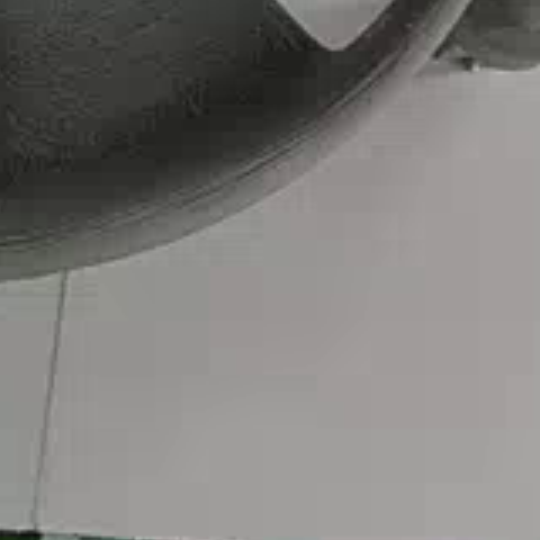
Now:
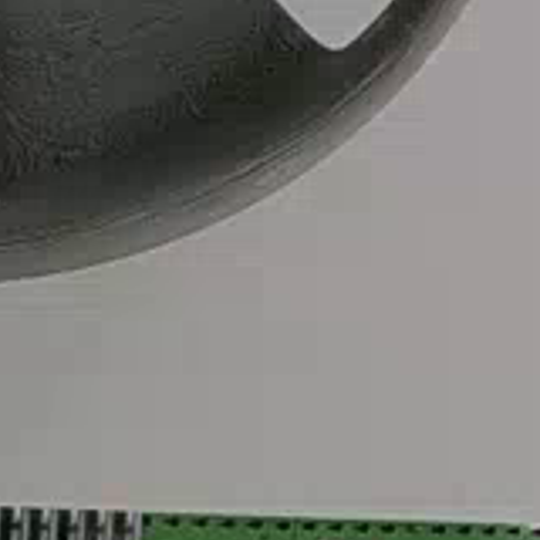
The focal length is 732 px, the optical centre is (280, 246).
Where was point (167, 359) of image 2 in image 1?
out of view
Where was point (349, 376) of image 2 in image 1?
out of view
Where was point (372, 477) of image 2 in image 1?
out of view
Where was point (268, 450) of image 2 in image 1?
out of view
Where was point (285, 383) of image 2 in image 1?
out of view
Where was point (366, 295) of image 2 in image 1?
out of view
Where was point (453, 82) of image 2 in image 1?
out of view
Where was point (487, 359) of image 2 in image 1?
out of view
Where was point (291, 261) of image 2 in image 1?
out of view
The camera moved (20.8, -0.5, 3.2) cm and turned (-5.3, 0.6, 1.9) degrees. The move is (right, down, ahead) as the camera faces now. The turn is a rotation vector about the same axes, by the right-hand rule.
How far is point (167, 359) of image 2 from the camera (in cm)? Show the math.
Same point in image 1: out of view, so can't triangulate
Depth: about 38.3 cm
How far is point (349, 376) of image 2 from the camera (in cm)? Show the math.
Same point in image 1: out of view, so can't triangulate
Depth: about 39.5 cm
